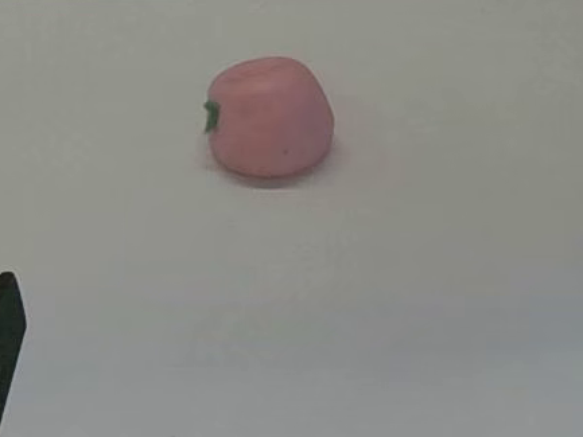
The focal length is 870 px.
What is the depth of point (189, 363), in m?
0.335
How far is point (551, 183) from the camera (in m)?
0.417
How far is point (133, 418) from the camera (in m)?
0.316
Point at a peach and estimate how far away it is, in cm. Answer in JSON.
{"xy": [271, 117], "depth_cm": 40.0}
